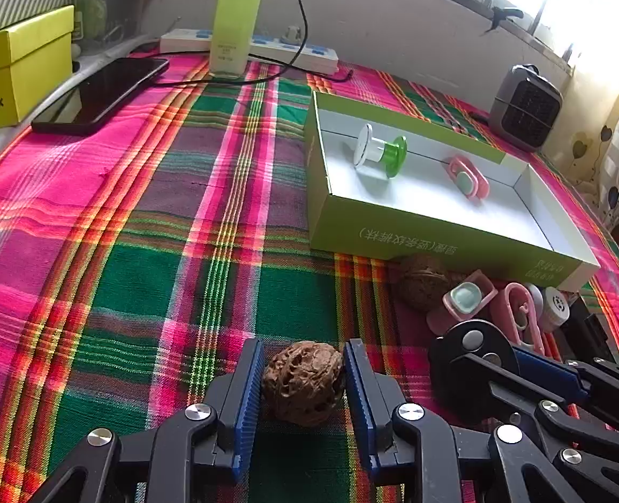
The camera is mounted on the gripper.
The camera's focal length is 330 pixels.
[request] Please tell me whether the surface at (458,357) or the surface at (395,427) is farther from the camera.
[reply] surface at (458,357)
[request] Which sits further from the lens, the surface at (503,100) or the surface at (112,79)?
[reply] surface at (503,100)
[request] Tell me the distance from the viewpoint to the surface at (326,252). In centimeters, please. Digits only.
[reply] 17.4
